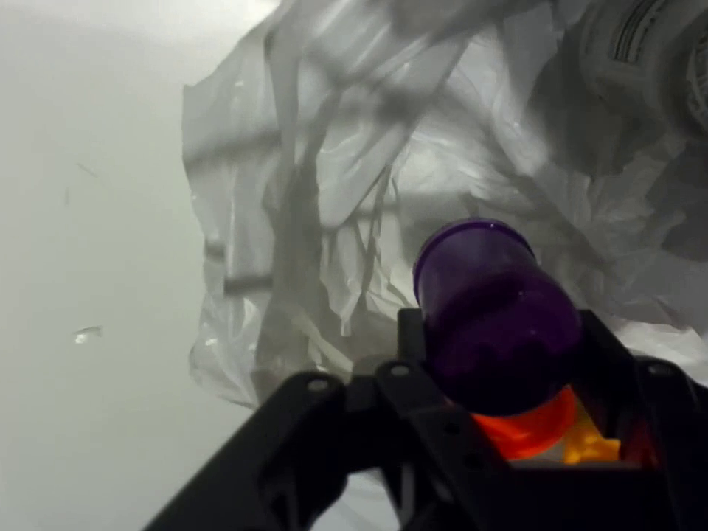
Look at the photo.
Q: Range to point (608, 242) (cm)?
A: 20.3 centimeters
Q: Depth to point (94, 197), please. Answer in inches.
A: 9.6 inches
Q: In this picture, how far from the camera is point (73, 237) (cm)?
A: 25.3 centimeters
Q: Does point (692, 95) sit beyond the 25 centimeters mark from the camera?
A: no
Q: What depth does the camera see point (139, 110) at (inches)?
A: 8.8 inches
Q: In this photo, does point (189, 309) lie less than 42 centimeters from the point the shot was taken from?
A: yes
